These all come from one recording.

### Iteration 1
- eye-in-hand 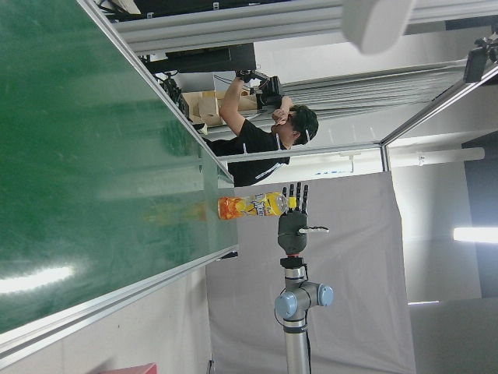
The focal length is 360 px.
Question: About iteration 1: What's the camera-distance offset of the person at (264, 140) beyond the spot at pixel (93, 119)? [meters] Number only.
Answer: 1.71

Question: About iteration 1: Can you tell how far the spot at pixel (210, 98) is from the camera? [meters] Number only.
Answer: 1.92


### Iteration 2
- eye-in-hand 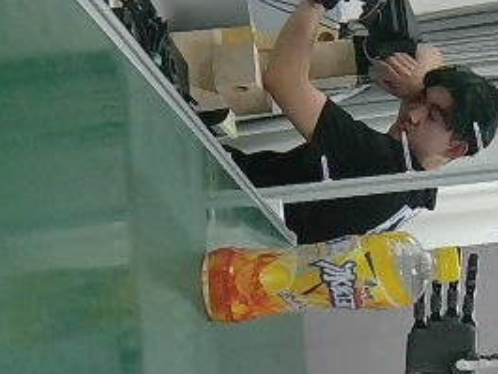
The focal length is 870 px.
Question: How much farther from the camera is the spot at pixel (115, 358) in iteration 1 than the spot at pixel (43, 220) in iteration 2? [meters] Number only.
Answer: 0.32

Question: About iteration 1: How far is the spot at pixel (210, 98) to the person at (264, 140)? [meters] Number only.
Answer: 0.37


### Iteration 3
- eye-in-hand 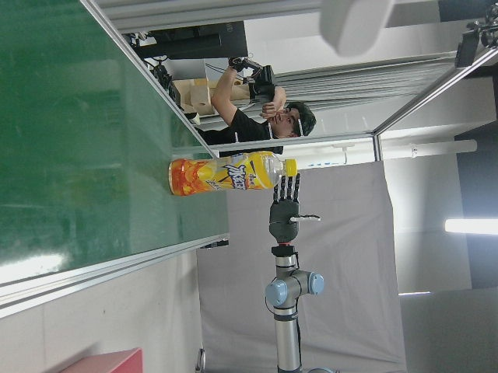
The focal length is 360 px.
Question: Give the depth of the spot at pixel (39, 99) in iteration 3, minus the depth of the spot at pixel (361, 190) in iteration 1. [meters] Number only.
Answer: -1.43

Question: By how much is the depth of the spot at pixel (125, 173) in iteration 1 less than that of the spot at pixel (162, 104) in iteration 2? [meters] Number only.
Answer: 0.31

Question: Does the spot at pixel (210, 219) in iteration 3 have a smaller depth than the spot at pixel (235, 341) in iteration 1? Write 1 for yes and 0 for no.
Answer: 1

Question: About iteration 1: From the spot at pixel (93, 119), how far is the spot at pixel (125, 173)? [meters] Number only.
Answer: 0.07

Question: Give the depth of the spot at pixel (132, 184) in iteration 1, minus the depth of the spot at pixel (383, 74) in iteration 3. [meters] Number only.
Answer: -2.30

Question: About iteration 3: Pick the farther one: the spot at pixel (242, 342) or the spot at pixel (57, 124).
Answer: spot at pixel (242, 342)

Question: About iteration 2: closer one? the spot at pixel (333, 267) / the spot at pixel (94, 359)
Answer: spot at pixel (94, 359)

